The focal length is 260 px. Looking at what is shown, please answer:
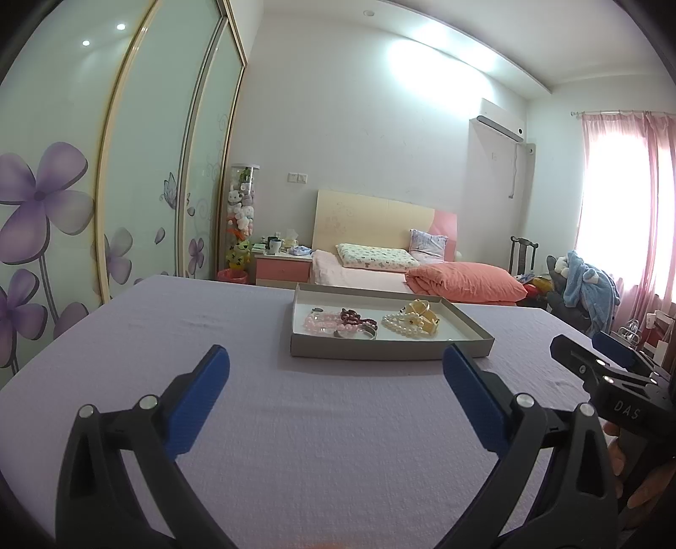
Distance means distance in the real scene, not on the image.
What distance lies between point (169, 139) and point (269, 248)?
1.26m

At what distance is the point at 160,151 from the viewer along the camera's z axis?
96.6 centimetres

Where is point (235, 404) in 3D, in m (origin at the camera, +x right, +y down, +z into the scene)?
(-0.102, 0.130, 0.224)

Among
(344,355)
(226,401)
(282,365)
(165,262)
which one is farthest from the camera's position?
(165,262)

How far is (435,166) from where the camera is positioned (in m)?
2.39

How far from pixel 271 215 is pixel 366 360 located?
214.5 cm

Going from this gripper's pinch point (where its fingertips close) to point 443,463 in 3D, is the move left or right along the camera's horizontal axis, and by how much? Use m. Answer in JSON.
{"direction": "right", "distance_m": 0.098}

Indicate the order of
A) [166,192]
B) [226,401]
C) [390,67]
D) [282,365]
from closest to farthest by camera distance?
[226,401] → [282,365] → [166,192] → [390,67]

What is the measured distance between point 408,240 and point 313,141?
1.31 metres

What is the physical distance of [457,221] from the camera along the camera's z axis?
8.319ft

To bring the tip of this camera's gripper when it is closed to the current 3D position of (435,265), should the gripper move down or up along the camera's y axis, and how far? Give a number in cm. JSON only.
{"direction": "up", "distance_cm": 9.9}

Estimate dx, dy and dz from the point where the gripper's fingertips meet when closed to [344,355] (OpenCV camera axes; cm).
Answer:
(1.0, 7.1, 20.2)

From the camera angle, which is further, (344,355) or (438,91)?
(438,91)

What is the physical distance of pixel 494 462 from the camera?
0.17 meters

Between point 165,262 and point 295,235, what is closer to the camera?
point 165,262

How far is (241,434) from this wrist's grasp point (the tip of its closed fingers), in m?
0.15

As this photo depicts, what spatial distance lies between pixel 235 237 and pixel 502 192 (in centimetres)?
302.2

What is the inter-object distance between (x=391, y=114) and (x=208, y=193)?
1.85m

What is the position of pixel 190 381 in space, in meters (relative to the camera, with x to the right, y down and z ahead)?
(-0.051, 0.037, 0.075)

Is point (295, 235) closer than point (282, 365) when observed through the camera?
No

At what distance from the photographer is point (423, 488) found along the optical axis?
15.1 cm

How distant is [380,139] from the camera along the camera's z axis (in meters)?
2.23

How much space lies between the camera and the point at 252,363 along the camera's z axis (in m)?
0.30

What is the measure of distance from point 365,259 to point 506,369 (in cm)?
169.9

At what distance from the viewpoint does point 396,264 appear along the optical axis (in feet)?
6.64

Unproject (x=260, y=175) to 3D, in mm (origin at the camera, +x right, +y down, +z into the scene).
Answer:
(-689, -909, 2157)

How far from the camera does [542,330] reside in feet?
1.65
